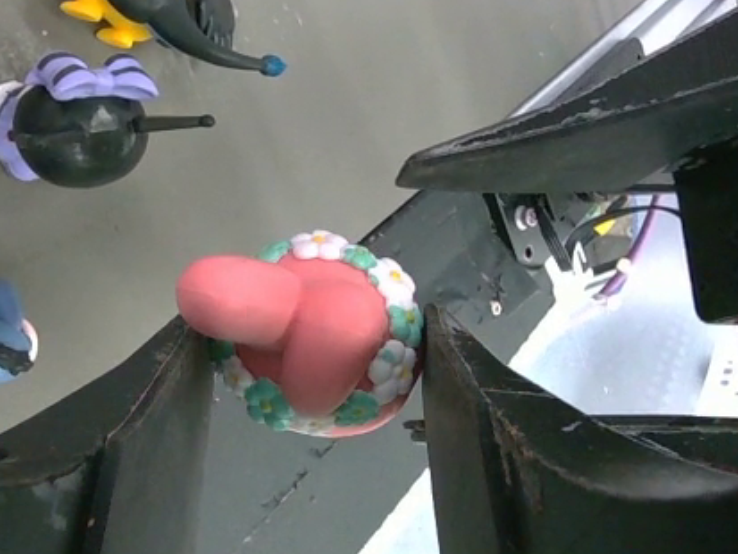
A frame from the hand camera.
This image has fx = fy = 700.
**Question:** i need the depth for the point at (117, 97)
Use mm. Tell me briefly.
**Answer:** It's roughly 180 millimeters from the lens.

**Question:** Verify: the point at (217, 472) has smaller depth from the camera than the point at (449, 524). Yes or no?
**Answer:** no

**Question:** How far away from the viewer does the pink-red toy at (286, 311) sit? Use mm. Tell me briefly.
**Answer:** Somewhere near 119 millimeters.

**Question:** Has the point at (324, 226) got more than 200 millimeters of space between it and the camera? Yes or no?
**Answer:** yes

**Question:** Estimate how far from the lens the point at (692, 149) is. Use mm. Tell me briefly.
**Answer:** About 164 millimeters from the camera.

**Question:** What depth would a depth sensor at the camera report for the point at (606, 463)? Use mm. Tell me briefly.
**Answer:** Somewhere near 71 millimeters.

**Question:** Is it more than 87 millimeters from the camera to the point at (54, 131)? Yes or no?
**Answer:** yes

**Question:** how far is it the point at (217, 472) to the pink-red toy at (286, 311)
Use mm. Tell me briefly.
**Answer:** Best guess: 166 millimeters.

